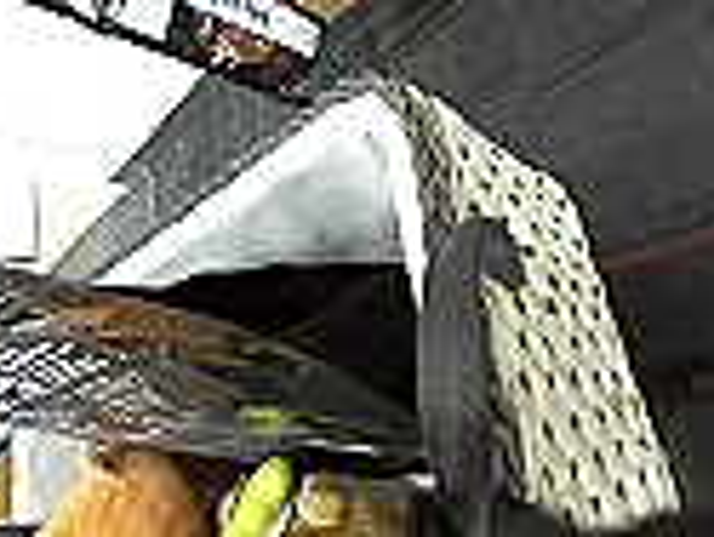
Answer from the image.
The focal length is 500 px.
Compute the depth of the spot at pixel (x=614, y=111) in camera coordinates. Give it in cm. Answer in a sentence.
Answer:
It's 80.5 centimeters away.
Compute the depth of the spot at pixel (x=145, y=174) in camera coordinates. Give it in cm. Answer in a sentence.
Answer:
It's 208.2 centimeters away.
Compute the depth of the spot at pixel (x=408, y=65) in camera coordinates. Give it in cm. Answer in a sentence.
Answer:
It's 112.9 centimeters away.
